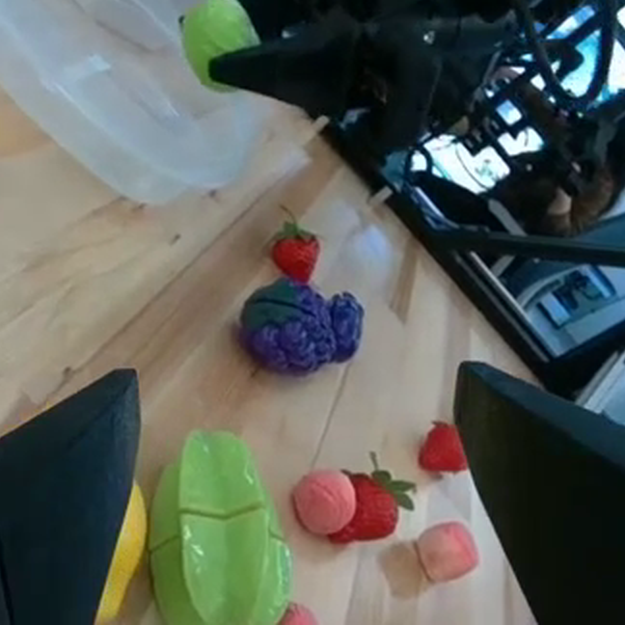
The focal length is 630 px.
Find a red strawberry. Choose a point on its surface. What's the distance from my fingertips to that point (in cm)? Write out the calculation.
Where the fingertips would meet: pixel (295, 393), depth ≈ 11.0 cm
Red strawberry: pixel (444, 460), depth ≈ 42.3 cm
Forward = object depth - fingertip depth = 42.3 - 11.0 = 31.3 cm
Right of the fingertips ≈ 13.1 cm
Down from the fingertips ≈ 10.0 cm
Distance = sqrt(forward^2 + right^2 + down^2) = sqrt(31.3^2 + 13.1^2 + 10.0^2) = 35.4 cm
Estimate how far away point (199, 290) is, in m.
0.350
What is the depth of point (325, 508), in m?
0.292
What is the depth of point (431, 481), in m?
0.413
